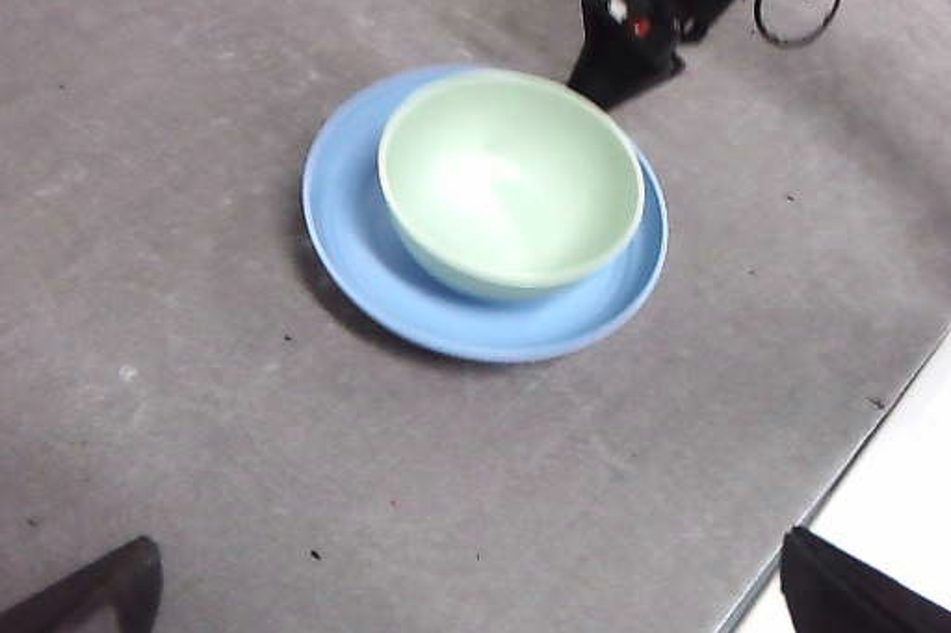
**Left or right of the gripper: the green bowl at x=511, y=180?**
right

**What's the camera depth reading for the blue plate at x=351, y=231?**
48.0 cm

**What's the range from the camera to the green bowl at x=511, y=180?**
50.9 cm

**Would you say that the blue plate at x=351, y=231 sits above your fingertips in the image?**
yes

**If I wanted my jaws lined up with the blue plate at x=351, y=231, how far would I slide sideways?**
7.1 cm to the left

